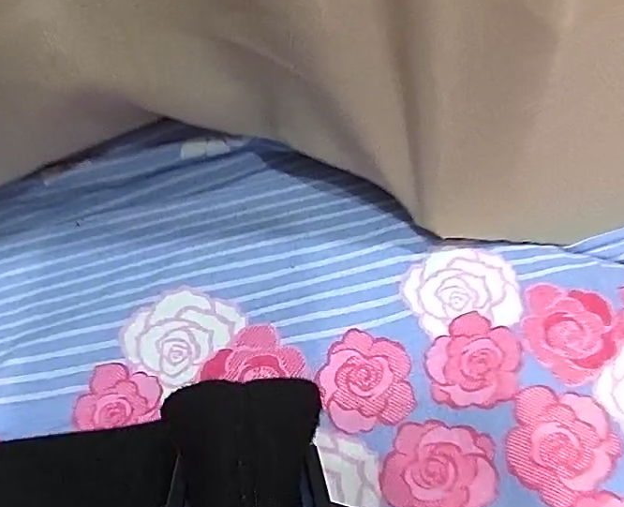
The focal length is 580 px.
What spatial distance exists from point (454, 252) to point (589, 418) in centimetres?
8.0

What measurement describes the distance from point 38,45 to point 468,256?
0.537ft

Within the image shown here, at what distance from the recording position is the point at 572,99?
0.561 ft

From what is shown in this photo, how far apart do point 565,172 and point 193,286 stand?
5.66 inches

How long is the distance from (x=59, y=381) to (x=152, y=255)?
6.3 cm

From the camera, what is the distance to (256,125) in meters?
0.208

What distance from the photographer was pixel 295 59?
17.1 centimetres

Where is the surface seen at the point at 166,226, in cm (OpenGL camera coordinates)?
(-5.9, 1.2, -23.1)

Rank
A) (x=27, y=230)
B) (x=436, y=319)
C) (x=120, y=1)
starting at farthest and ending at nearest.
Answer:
(x=27, y=230), (x=436, y=319), (x=120, y=1)

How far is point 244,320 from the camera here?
0.199 m

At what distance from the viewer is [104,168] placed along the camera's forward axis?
9.31 inches

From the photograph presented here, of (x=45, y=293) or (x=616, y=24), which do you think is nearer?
(x=616, y=24)

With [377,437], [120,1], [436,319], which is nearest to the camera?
[120,1]

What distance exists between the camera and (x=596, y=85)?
167 mm

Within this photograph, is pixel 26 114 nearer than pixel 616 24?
No

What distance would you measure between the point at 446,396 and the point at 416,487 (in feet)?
0.105

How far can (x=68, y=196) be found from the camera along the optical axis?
0.782 ft

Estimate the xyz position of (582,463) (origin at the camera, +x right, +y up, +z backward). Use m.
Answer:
(0.085, -0.061, -0.155)

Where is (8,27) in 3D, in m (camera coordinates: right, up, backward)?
(-0.082, 0.066, -0.136)

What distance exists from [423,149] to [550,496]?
11.6 centimetres

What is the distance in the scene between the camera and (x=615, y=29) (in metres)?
0.149

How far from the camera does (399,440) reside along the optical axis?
0.548 ft

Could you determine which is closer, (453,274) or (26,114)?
(26,114)
